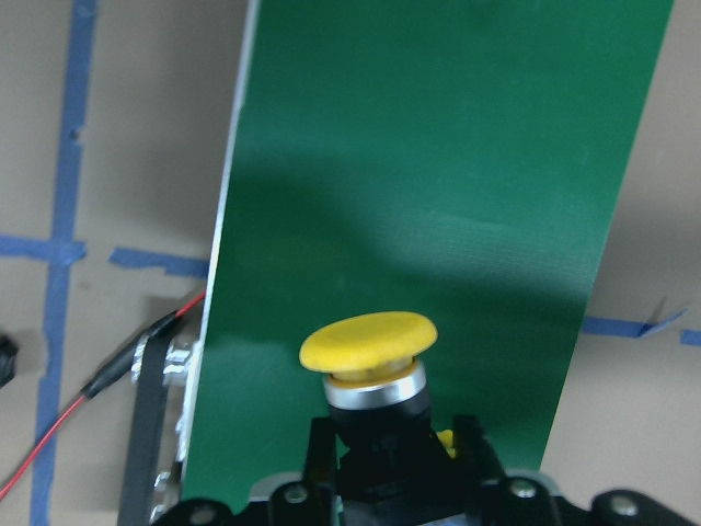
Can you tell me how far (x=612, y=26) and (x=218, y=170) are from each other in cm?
17.2

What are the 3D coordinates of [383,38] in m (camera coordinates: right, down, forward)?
(0.010, -0.075, 0.168)

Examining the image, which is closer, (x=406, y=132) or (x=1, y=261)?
(x=406, y=132)

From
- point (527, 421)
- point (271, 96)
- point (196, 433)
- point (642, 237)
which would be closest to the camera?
point (271, 96)

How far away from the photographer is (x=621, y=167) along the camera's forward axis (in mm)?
192

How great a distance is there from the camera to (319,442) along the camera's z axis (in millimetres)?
139

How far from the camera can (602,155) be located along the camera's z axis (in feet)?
0.624

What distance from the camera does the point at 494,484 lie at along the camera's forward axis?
116 millimetres

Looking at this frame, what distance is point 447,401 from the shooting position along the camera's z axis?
203 mm

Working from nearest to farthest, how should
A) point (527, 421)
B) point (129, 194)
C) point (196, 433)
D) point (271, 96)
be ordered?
1. point (271, 96)
2. point (196, 433)
3. point (527, 421)
4. point (129, 194)

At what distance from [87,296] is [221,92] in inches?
4.54

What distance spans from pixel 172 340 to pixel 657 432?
30.6cm

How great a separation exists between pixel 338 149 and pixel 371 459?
0.327 feet

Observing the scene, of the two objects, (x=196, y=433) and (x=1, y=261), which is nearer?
(x=196, y=433)

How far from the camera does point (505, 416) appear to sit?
0.209 meters

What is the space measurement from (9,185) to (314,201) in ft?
0.485

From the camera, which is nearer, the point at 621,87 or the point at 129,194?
the point at 621,87

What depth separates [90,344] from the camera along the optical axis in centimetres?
24.7

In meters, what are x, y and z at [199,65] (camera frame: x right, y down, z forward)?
(-0.069, -0.090, 0.228)

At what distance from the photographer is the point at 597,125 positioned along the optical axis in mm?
187

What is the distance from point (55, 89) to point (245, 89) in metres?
0.111

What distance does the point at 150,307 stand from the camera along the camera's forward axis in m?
0.248

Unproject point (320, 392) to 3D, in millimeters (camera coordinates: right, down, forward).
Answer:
(-13, 49, 194)
